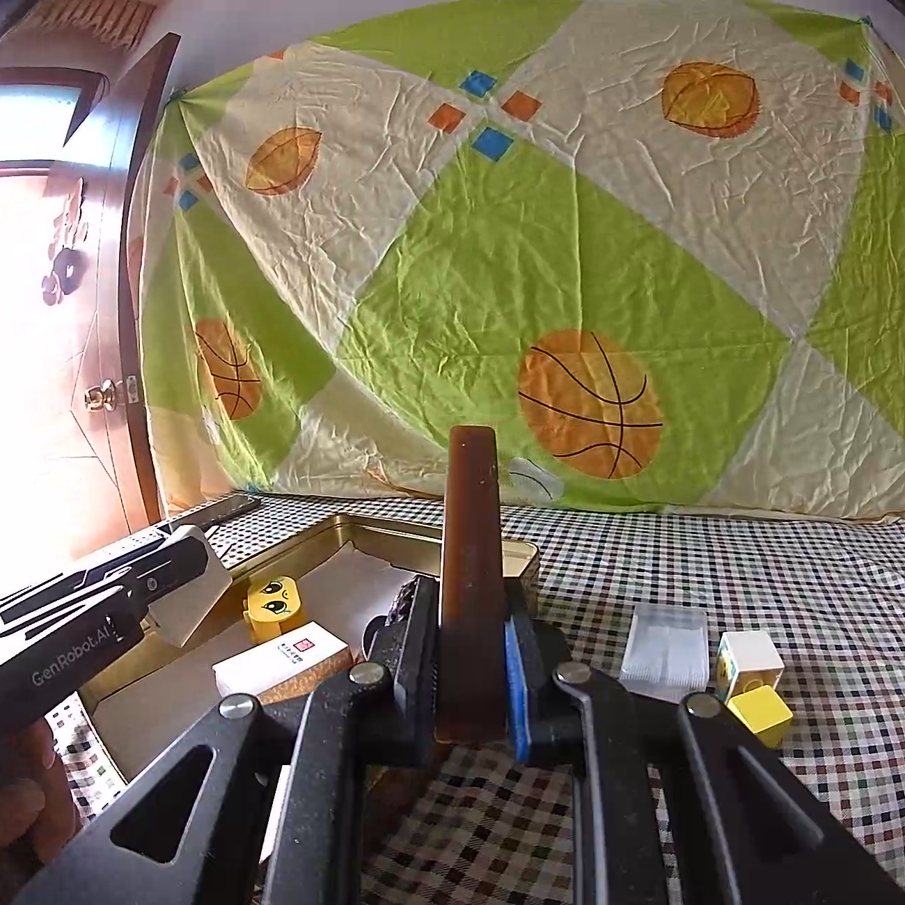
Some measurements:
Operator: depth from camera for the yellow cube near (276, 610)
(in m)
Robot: 0.256 m
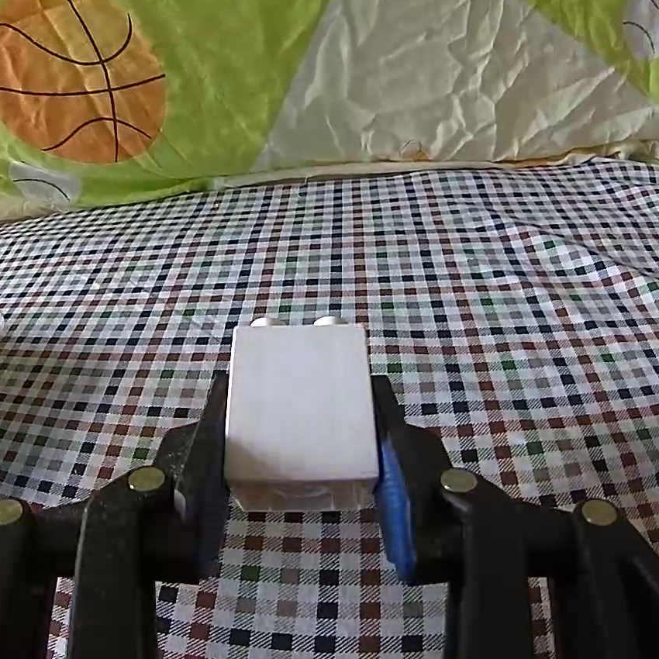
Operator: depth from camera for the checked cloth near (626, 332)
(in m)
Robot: 0.207 m
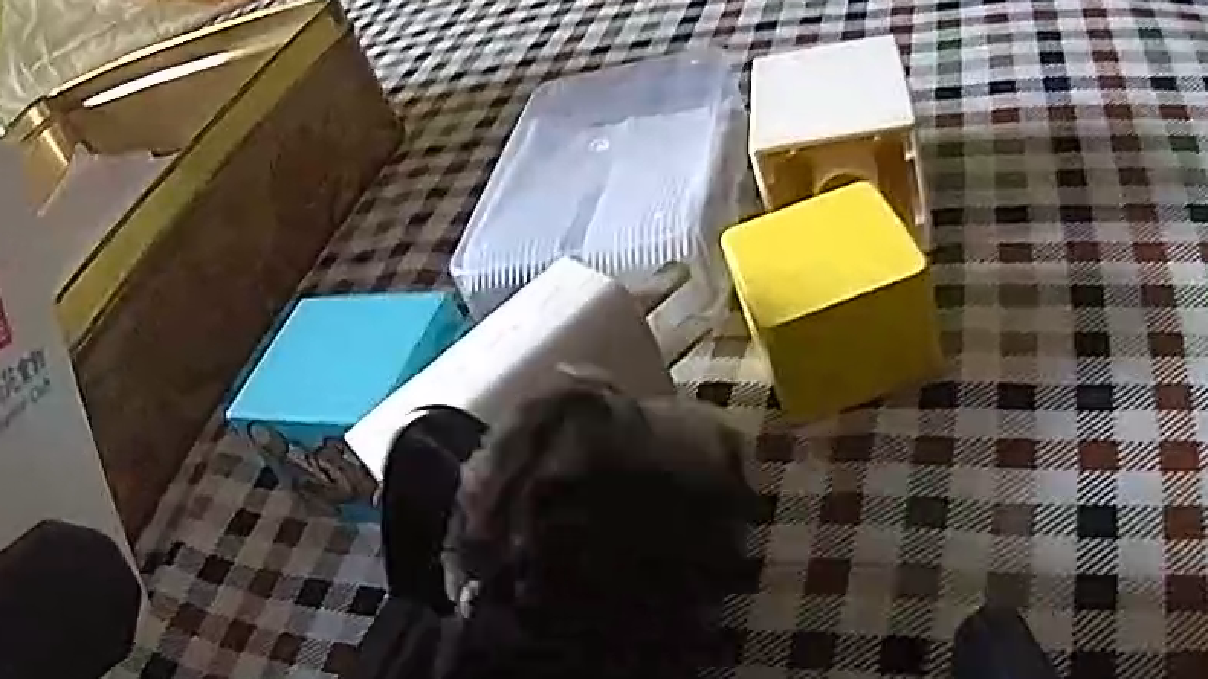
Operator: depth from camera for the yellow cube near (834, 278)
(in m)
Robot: 0.149 m
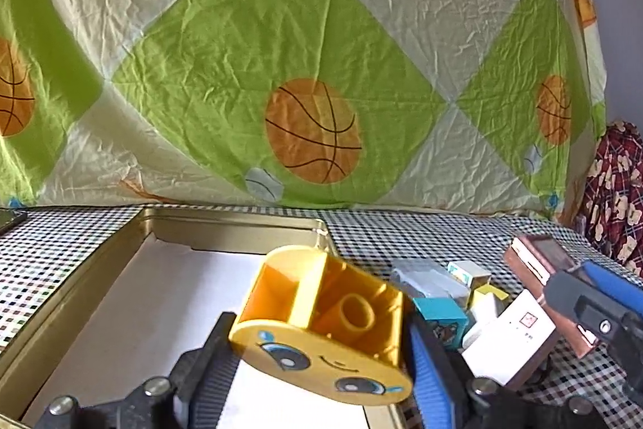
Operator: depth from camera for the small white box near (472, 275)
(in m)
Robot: 0.322 m
